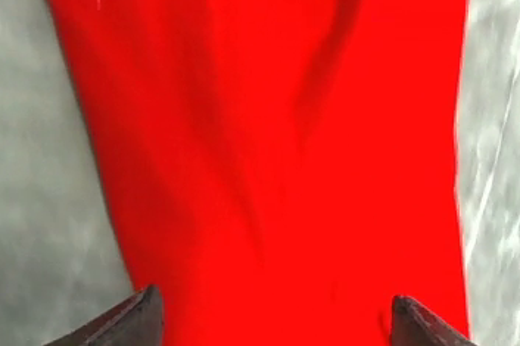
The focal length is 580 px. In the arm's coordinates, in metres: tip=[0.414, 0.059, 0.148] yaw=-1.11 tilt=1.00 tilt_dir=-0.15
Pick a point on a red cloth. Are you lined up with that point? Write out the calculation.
Red cloth: pixel (262, 31)
Where the gripper would land if lowered vertically: (78, 247)
Offset right in the image ≈ 0.087 m
Offset up in the image ≈ 0.101 m
Image right, in the arm's axes = (cos(yaw), sin(yaw)) = (cos(-1.11), sin(-1.11)) = (0.445, -0.896)
Image up, in the arm's axes = (-sin(yaw), cos(yaw)) = (0.896, 0.445)
Move = offset right × image right + offset up × image up = 0.087 × (0.445, -0.896) + 0.101 × (0.896, 0.445) = (0.129, -0.033) m
New position = tip + move = (0.414, 0.059) + (0.129, -0.033) = (0.543, 0.026) m
Distance to move = √(0.129² + (-0.033)²) = 0.133 m
Lined up (within 0.02 m)? 0.133 ≥ 0.02, so no
